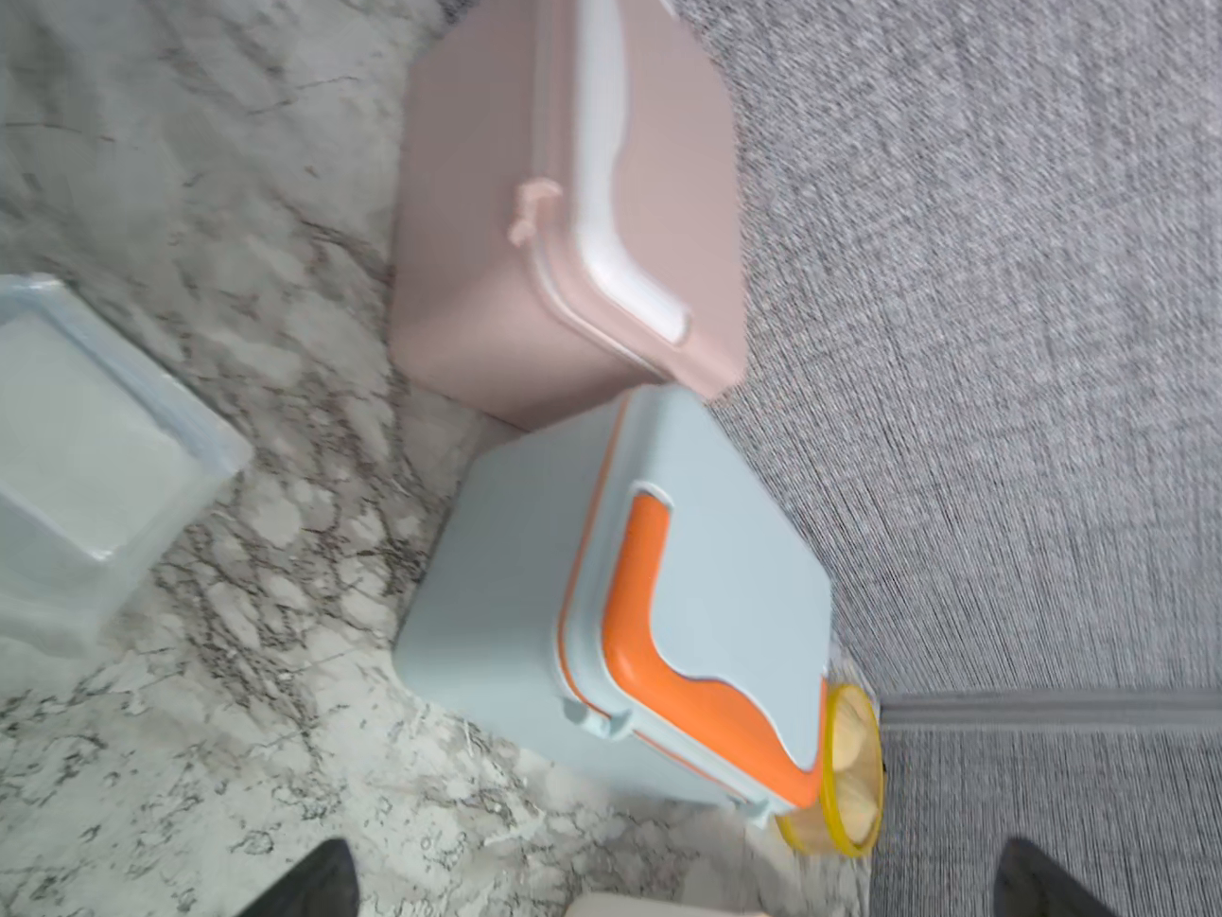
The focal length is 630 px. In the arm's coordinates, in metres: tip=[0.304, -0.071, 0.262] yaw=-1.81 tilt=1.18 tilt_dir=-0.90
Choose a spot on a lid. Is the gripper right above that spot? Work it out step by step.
Lid: at (701, 630)
Spot straight below the gripper: (84, 806)
Error right in the picture ≈ 0.162 m
Error up in the picture ≈ 0.065 m
Picture right, in the arm's axes = (cos(yaw), sin(yaw)) = (cos(-1.81), sin(-1.81)) = (-0.237, -0.972)
Picture up, in the arm's axes = (-sin(yaw), cos(yaw)) = (0.972, -0.237)
Move = error right * picture right + error up * picture up = 0.162 * (-0.237, -0.972) + 0.065 * (0.972, -0.237) = (0.025, -0.173) m
Target = tip + move = (0.304, -0.071) + (0.025, -0.173) = (0.329, -0.244) m
Length of the move = sqrt(0.025^2 + (-0.173)^2) = 0.175 m
Lined up (within 0.02 m)? 0.175 >= 0.02, so no
